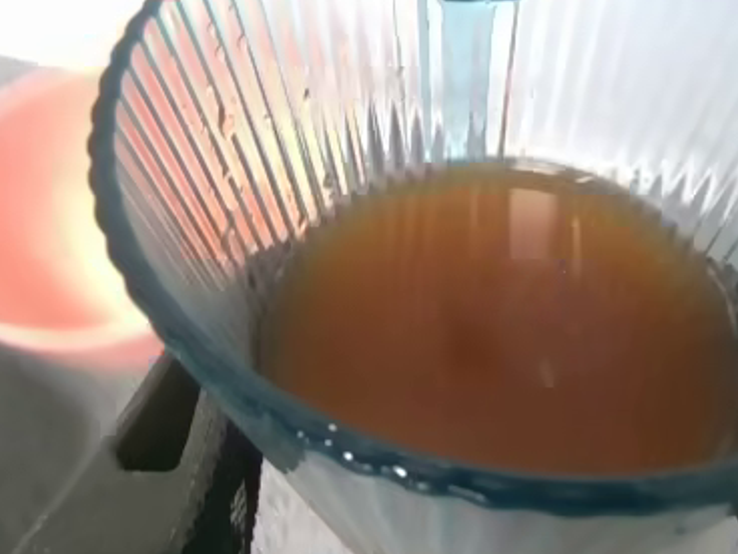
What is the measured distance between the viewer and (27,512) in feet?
0.871

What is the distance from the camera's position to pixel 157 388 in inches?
3.62

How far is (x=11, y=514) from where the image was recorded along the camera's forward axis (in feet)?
0.872

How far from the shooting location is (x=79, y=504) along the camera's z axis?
0.249ft

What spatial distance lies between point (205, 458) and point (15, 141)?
0.873ft

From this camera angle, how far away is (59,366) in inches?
11.91

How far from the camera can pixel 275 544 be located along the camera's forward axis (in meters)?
0.249

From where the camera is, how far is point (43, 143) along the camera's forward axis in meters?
0.307

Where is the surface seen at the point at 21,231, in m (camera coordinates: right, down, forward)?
(-0.149, -0.019, 0.297)

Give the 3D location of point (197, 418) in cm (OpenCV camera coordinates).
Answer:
(-2.3, 1.9, 8.9)

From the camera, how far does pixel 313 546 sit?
0.247m

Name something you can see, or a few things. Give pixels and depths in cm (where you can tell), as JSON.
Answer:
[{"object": "ribbed cup", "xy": [600, 177]}, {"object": "liquid", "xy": [510, 320]}, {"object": "bowl", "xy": [7, 219], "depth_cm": 29.3}]
